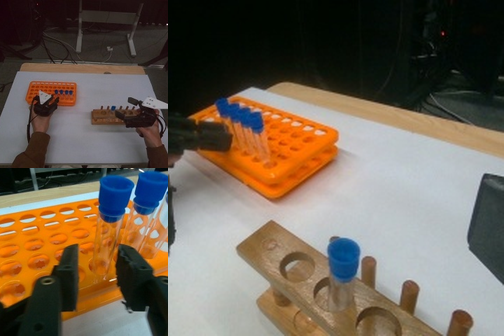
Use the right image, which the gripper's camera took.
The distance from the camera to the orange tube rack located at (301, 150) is 37.0 centimeters.
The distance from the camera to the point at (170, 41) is 104.9 centimeters.
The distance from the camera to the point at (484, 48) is 166.2 centimeters.
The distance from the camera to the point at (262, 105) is 48.4 centimeters.
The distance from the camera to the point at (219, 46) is 125.4 centimeters.
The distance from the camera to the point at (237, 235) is 32.7 centimeters.
